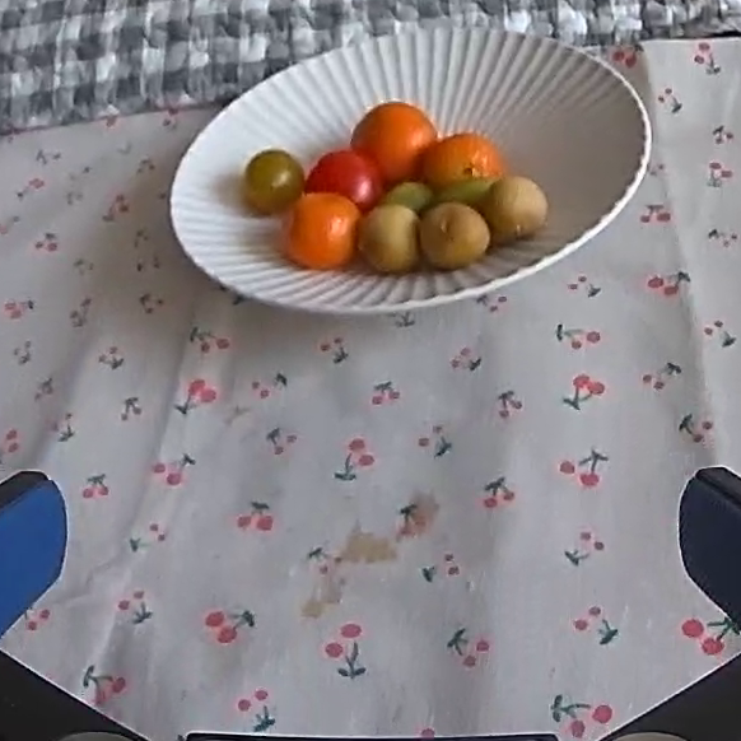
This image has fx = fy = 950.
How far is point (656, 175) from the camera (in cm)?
44.0
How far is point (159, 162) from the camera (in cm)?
52.3
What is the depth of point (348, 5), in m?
0.547
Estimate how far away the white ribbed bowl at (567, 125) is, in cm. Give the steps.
Actual size ≈ 21.6 cm
Edges: (177, 236), (642, 106)
Size in pixels = sqrt((642 - 177)^2 + (236 - 106)^2) = 483 px
Distance from the camera = focal length * actual size / size in pixels = 950 * 21.6 / 483 = 42.5 cm
